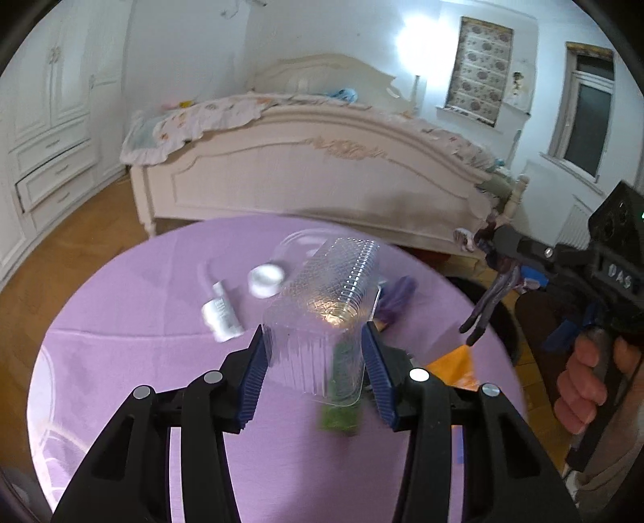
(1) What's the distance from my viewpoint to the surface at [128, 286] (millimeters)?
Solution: 230
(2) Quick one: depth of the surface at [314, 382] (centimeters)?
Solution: 11.5
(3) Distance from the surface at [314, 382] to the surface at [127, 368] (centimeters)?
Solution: 18.3
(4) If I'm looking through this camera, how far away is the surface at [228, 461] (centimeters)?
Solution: 13.4
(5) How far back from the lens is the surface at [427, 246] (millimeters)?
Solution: 1172
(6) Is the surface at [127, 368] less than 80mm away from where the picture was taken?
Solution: no
